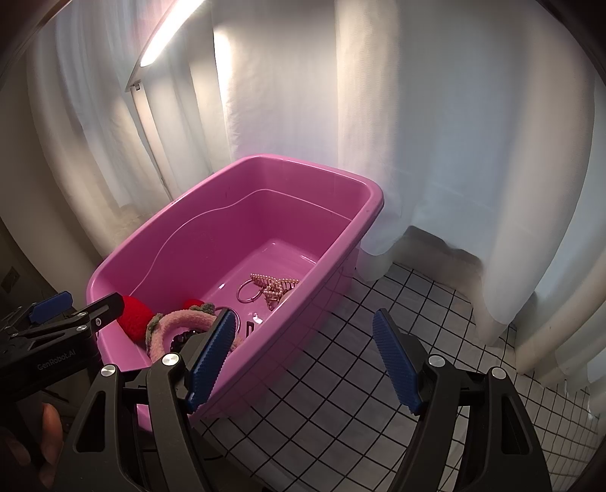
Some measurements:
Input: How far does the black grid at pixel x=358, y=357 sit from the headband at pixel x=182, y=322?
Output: ~257 mm
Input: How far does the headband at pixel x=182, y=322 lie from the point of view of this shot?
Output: ~285 mm
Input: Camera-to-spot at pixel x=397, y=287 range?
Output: ~387 mm
